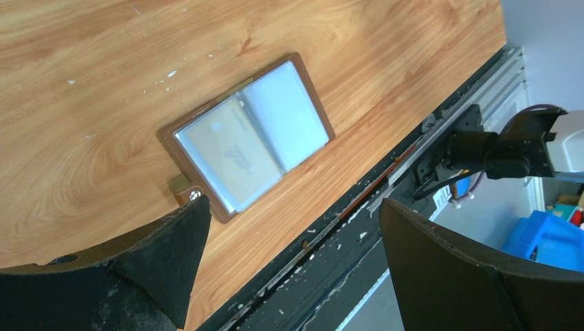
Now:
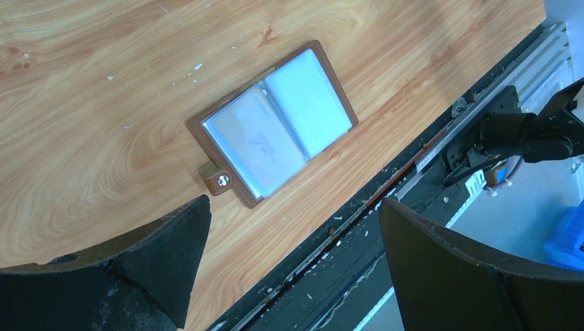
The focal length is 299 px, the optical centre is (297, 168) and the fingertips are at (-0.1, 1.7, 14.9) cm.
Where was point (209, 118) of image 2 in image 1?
[182, 129]
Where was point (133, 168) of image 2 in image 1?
[95, 181]
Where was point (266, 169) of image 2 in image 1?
[241, 183]
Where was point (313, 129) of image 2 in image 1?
[290, 143]
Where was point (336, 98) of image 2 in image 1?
[314, 112]
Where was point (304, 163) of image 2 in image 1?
[279, 176]
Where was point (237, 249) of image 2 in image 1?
[207, 266]
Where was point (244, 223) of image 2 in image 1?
[216, 238]
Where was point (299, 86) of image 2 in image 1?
[278, 98]
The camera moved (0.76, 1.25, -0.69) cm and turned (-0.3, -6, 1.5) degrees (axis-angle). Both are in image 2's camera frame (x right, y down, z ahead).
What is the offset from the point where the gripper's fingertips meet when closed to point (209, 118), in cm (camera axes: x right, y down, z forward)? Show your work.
Same point in image 1: (182, 129)
Lens distortion: small
With the camera's turn undone = (182, 129) rotated by (0.3, 6, -1.5) degrees = (216, 131)
Parallax in y = 131 - 118 = 13 px
Pixels from centre = 131 - 168 = -37 px
Depth = (focal length × move down - pixels from centre × move ahead) / parallax = (299 × 1.25 - (-37) × (-0.69)) / 13 = (373.75 - 25.53) / 13 = 348.22 / 13 = 26.8 cm
Right of the camera = (x - centre x) × depth / focal length = (209 - 297) × 26.8 / 299 = -7.9 cm
Down from the camera = (y - centre y) × depth / focal length = (118 - 168) × 26.8 / 299 = -4.5 cm
From the fingertips = (right, down, depth) - fingertips = (-7.9, -4.5, 26.8) - (-0.1, 1.7, 14.9) = (-7.8, -6.2, 11.9) cm
Between the fingers? no
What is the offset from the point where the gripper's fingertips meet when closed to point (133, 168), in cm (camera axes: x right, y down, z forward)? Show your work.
Same point in image 1: (95, 181)
Lens distortion: small
With the camera's turn undone = (95, 181) rotated by (0.3, 6, -1.5) degrees = (138, 183)
Parallax in y = 183 - 168 = 15 px
Pixels from centre = 183 - 168 = 15 px
Depth = (focal length × move down - pixels from centre × move ahead) / parallax = (299 × 1.25 - 15 × (-0.69)) / 15 = (373.75 - (-10.35)) / 15 = 384.1 / 15 = 25.6 cm
Right of the camera ≈ -14.2 cm
Down from the camera ≈ 0.0 cm
From the fingertips = (right, down, depth) - fingertips = (-14.2, 0.0, 25.6) - (-0.1, 1.7, 14.9) = (-14.1, -1.7, 10.7) cm
Between the fingers? no
